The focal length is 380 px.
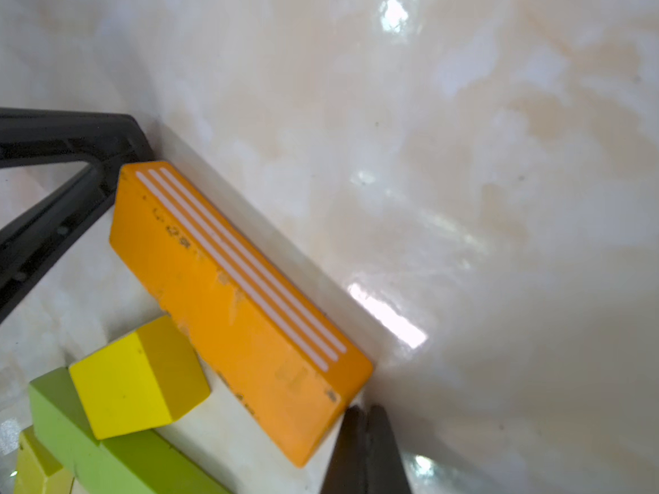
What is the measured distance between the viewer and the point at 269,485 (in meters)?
0.13

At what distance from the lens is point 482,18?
0.07 metres

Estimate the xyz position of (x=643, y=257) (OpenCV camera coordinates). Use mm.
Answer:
(53, 2, 59)

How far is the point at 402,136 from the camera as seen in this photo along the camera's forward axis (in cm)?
7.8

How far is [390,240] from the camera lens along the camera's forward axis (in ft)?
0.28

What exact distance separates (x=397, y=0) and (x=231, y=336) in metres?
0.08

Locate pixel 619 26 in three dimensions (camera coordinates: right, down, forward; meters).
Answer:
(0.046, -0.033, 0.053)

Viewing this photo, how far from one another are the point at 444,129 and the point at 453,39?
0.62 inches

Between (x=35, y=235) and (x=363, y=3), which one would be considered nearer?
(x=363, y=3)

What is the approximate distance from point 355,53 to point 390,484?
8.0cm

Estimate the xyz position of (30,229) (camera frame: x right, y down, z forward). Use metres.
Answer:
(-0.084, -0.005, 0.118)

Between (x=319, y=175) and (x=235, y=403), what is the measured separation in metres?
0.08

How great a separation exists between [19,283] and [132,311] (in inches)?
1.86

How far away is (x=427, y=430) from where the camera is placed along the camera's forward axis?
0.298 feet

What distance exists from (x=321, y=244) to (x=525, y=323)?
0.05 meters

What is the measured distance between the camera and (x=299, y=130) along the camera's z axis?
0.09m

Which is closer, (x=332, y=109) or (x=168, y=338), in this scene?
(x=332, y=109)

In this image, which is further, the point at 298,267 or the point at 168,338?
the point at 168,338

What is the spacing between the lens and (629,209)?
2.29 inches

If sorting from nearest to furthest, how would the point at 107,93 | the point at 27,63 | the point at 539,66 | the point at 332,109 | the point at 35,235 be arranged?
the point at 539,66, the point at 332,109, the point at 35,235, the point at 107,93, the point at 27,63

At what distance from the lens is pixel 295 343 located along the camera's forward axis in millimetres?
88

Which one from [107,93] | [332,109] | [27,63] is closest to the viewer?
[332,109]

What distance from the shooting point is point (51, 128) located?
3.93 inches
